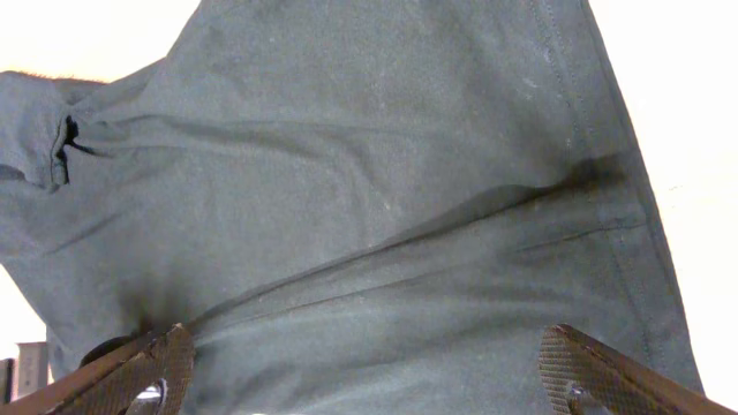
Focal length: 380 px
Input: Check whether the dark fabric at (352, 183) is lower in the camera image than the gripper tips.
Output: no
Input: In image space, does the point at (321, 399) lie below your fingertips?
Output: yes
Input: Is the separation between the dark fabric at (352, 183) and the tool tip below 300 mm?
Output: yes
